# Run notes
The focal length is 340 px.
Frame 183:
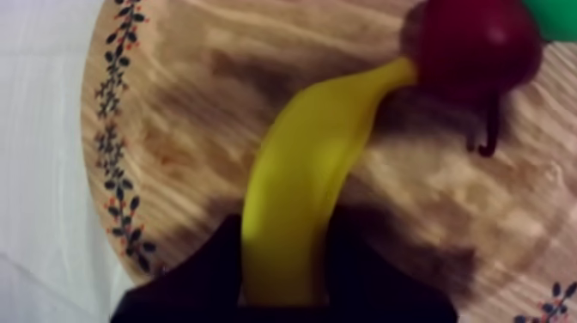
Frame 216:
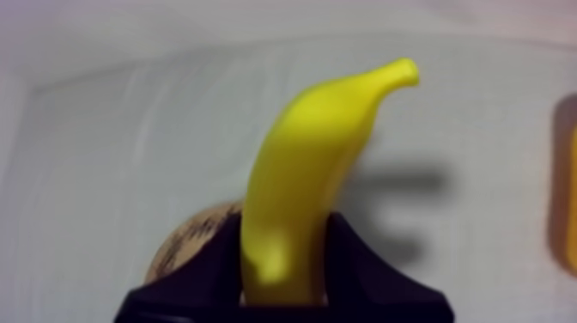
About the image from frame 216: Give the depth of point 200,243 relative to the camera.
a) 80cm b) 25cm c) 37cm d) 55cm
c

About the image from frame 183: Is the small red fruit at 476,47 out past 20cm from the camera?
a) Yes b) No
b

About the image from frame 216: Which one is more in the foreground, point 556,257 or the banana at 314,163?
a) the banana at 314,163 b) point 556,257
a

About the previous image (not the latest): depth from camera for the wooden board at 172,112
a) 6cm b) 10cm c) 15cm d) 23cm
c

